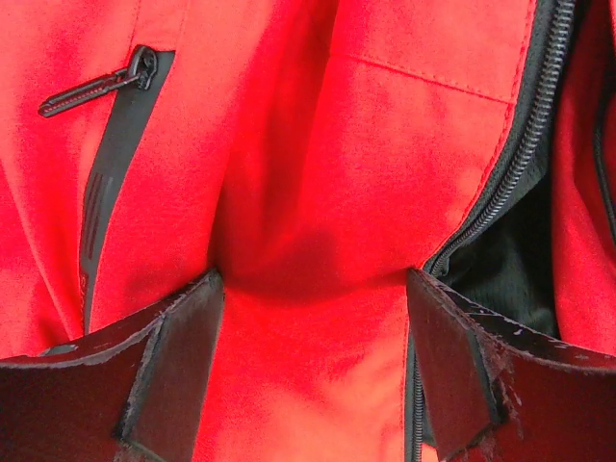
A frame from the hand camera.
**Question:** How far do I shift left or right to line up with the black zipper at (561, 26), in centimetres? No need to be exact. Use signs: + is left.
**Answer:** -8

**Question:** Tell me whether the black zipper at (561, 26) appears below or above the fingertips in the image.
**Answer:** above

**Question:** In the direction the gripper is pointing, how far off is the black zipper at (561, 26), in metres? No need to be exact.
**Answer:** 0.04

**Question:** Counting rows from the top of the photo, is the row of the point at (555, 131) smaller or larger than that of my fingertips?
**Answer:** smaller

